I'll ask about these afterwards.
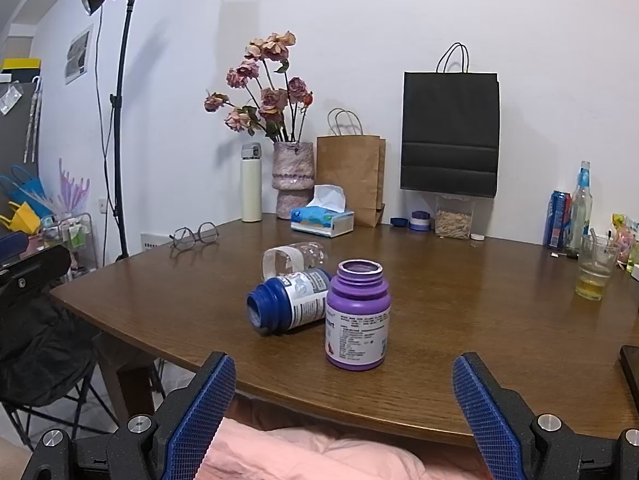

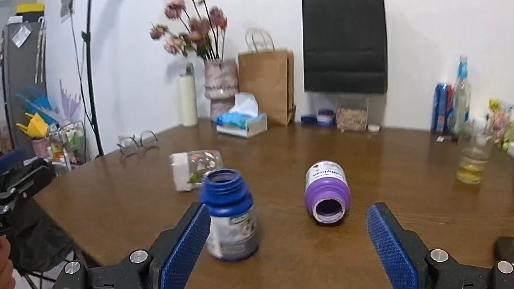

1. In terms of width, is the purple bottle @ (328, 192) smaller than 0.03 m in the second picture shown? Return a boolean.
False
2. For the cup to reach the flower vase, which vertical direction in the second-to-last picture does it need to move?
Up
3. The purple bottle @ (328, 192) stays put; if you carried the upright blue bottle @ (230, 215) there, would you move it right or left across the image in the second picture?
Right
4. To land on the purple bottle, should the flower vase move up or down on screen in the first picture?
Down
